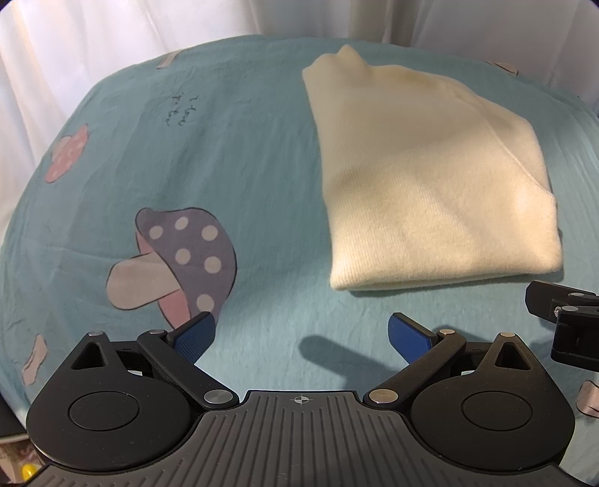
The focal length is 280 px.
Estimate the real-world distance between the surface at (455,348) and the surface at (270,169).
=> It's about 23.2 centimeters.
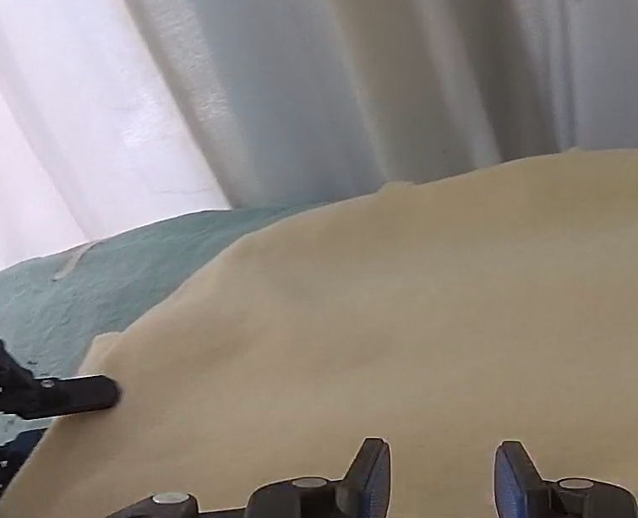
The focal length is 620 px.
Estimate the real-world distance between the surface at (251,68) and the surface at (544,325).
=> It's about 35.4 centimeters.
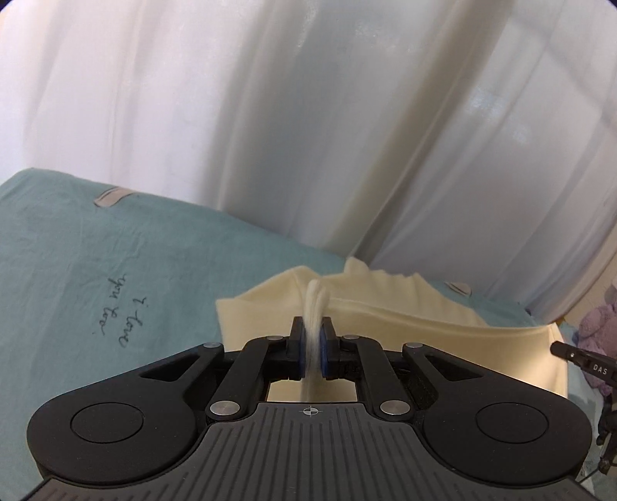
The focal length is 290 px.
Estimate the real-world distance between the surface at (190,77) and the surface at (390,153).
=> It's about 30.8 centimeters.
